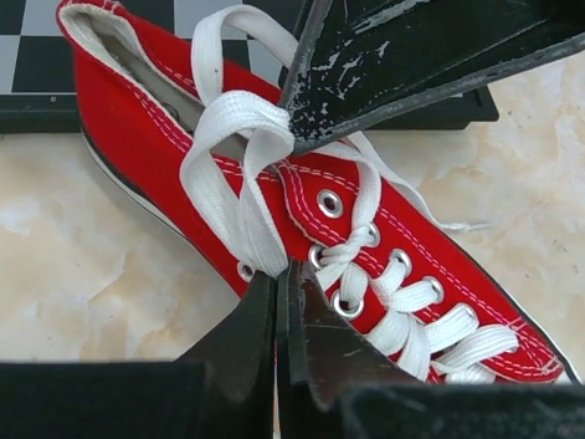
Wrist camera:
Measured from the camera, the spot at (137, 292) is 21.7 cm away.
The camera's distance to the spot at (194, 66) comes out to 16.3 cm.
The spot at (534, 351) has a depth from the camera of 18.7 cm.
